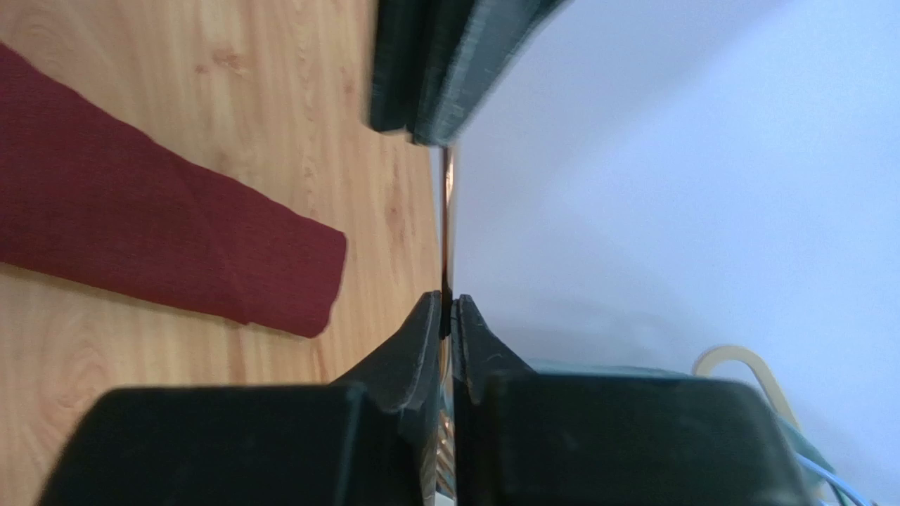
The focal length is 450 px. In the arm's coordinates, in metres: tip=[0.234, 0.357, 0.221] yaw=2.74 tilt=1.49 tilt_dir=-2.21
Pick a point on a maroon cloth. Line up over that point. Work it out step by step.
Maroon cloth: at (126, 222)
Spot straight below the gripper: (37, 348)
Gap right in the picture ≈ 0.002 m
Gap up in the picture ≈ 0.063 m
Picture right, in the arm's axes = (cos(yaw), sin(yaw)) = (cos(2.74), sin(2.74)) = (-0.920, 0.391)
Picture up, in the arm's axes = (-sin(yaw), cos(yaw)) = (-0.391, -0.920)
Move = gap right × picture right + gap up × picture up = 0.002 × (-0.920, 0.391) + 0.063 × (-0.391, -0.920) = (-0.026, -0.057) m
New position = tip + move = (0.234, 0.357) + (-0.026, -0.057) = (0.208, 0.300) m
Distance to move = √((-0.026)² + (-0.057)²) = 0.063 m
Already lined up (within 0.02 m)? 0.063 ≥ 0.02, so no
